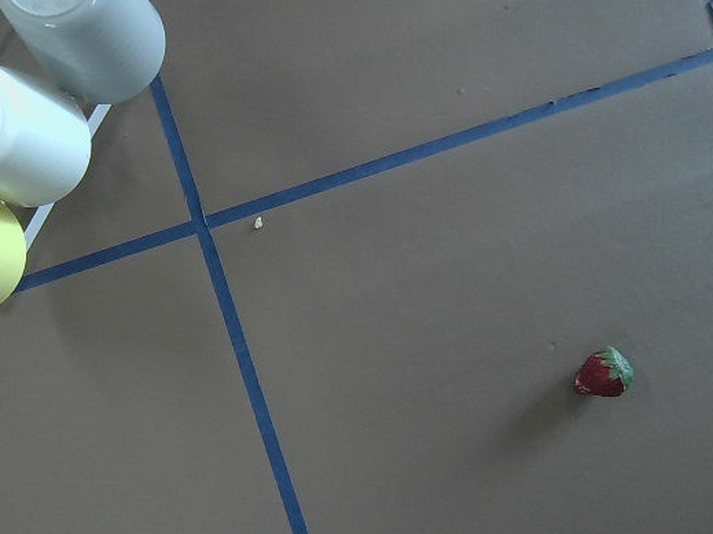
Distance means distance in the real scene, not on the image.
What's the distance between point (172,415) and point (232,337)?

I'd say 6.7 centimeters.

Estimate how far point (6,411) lies from point (316,519) in the physical scene.

I'd say 22.5 centimeters.

how far away is point (307,444) from the camera in this shot

That's 43.2 centimeters.

What distance separates point (540,106) from the camera?

46.3 centimeters from the camera.

What's the depth of point (172,415) in this frame?

Roughly 43.0 centimeters from the viewpoint.

Distance, point (540,106) to point (28,486)?

Close to 44.3 centimeters.

